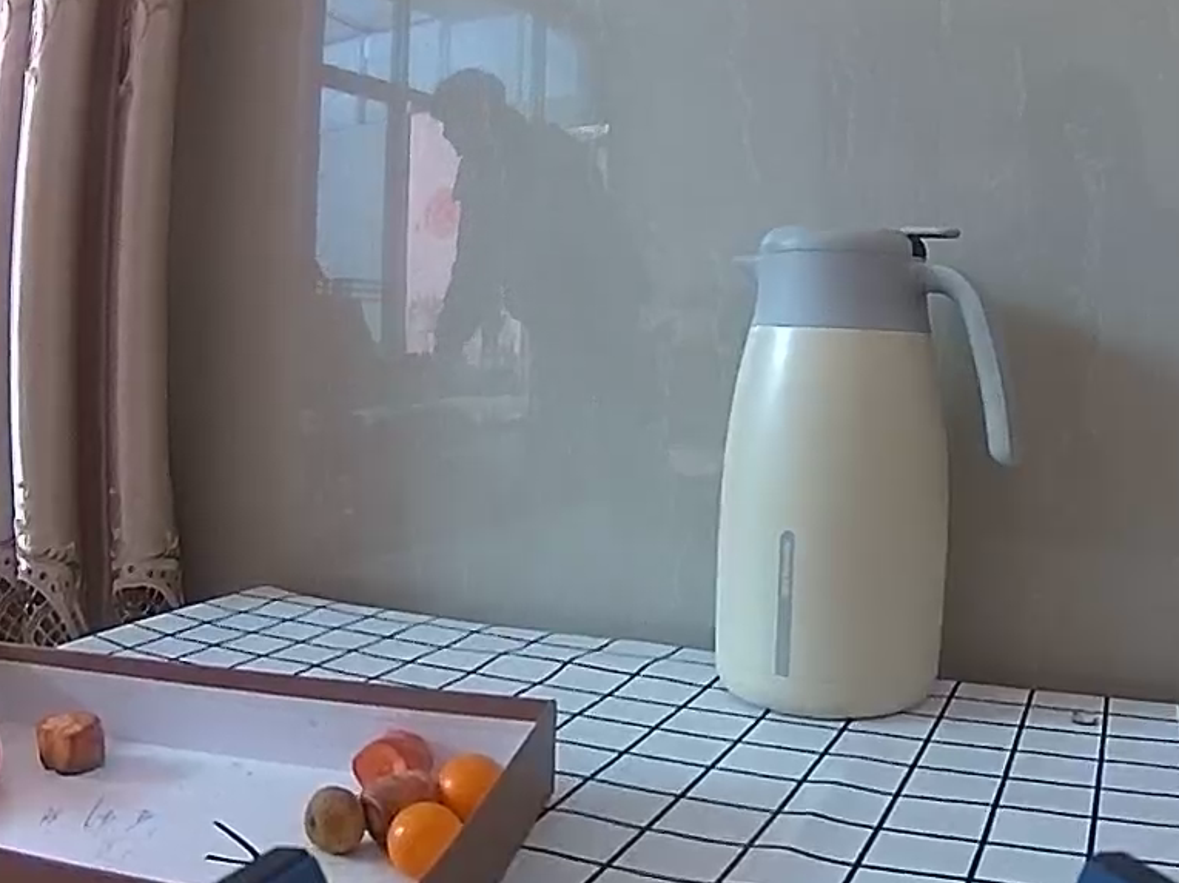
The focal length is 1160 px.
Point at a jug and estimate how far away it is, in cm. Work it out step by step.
Position in the image: (829, 533)
Edges: (850, 717), (882, 230)
Span in the image = √((882 - 850)² + (717 - 230)²) = 488 px
Actual span ≈ 27.5 cm
Depth = focal length × actual span / span in the image = 1160 × 27.5 / 488 = 65.4 cm
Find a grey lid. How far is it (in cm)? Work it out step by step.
Position in the image: (812, 276)
Edges: (757, 278), (923, 281)
Span in the image = √((923 - 757)² + (281 - 278)²) = 166 px
Actual span ≈ 9.4 cm
Depth = focal length × actual span / span in the image = 1160 × 9.4 / 166 = 65.7 cm
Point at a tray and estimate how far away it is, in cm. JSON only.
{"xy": [213, 769], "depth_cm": 52.9}
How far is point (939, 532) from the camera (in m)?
0.658
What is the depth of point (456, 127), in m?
0.821
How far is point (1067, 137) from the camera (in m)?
0.667
